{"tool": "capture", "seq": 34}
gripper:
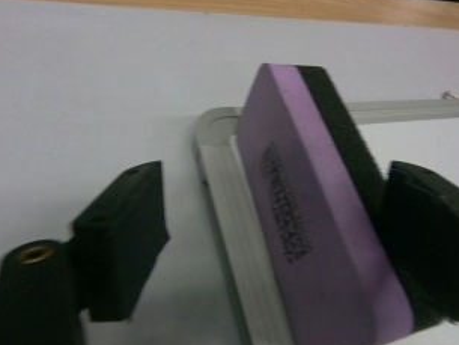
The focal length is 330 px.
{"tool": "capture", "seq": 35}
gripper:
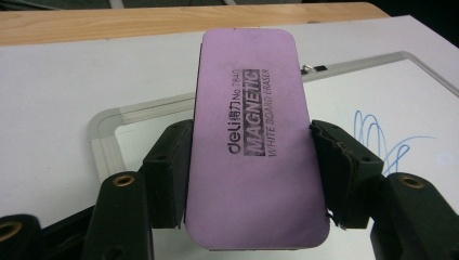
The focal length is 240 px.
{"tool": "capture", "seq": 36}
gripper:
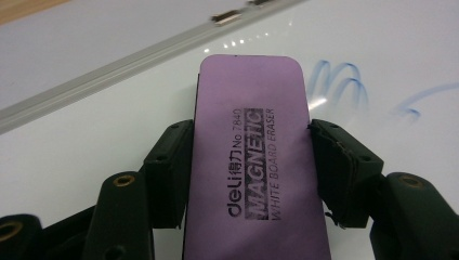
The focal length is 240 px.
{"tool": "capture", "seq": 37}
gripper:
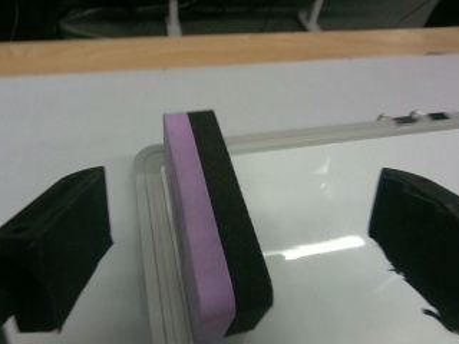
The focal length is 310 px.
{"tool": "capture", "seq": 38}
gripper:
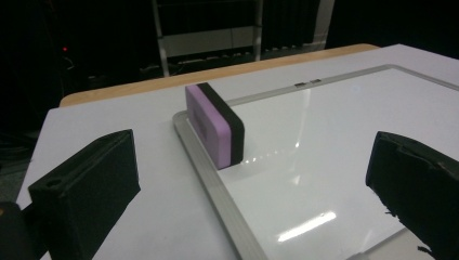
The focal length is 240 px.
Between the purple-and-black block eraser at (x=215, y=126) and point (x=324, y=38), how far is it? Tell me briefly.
I get 3.023 meters.
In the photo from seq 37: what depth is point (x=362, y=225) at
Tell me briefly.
0.196 meters from the camera.
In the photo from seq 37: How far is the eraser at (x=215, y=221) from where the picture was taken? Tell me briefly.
Roughly 0.129 meters.
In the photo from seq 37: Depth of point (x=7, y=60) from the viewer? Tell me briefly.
Roughly 0.312 meters.
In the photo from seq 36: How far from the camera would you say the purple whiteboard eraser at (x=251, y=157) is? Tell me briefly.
It's 0.085 meters away.
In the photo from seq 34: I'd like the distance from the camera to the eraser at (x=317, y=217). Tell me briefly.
About 0.107 meters.
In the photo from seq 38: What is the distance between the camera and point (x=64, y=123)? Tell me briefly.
0.329 meters, roughly.
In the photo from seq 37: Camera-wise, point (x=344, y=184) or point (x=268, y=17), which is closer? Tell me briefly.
Pretty sure it's point (x=344, y=184).
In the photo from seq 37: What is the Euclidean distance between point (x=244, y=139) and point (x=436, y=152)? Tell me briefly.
It comes to 0.149 meters.
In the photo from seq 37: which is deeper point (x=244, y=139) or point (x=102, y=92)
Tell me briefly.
That's point (x=102, y=92).
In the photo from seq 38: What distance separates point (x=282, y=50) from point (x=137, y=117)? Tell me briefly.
The distance is about 2.553 meters.
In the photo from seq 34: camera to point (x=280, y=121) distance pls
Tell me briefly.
The camera is 0.125 meters from point (x=280, y=121).
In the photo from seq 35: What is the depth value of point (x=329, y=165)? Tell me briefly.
Depth: 0.079 meters.
